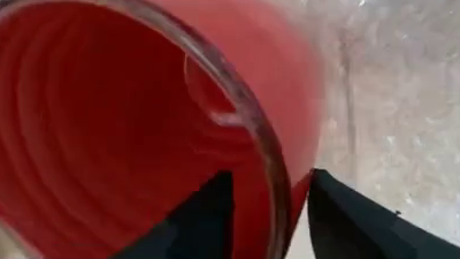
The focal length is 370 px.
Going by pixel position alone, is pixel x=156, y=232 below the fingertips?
Yes.

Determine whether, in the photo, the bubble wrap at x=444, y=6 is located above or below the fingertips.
The bubble wrap at x=444, y=6 appears above the fingertips in the photo.

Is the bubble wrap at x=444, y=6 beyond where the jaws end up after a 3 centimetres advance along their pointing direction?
Yes

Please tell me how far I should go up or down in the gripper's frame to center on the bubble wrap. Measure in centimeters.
In the tool frame, the up-or-down offset from the tool line to the bubble wrap is 5.0 centimetres up.

